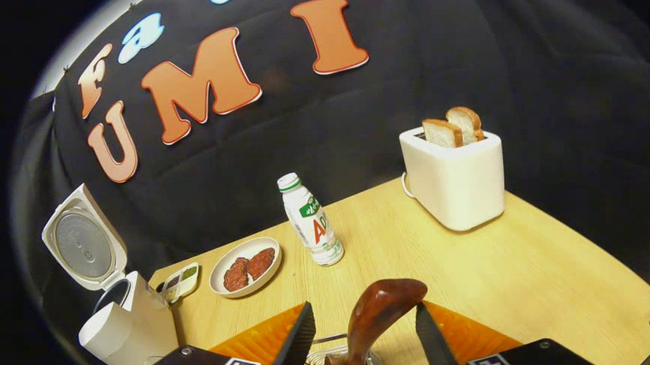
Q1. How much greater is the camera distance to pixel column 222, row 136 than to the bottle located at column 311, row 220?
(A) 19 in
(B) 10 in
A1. B

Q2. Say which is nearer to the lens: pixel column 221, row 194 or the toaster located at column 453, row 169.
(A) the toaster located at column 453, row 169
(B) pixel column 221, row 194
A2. A

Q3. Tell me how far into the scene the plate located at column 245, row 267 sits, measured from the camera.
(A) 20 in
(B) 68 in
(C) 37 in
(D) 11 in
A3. A

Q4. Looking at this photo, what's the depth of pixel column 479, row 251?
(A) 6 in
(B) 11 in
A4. B

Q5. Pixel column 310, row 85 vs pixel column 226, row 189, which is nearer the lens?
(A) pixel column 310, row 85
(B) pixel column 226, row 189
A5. A

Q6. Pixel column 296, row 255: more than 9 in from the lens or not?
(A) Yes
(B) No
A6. A

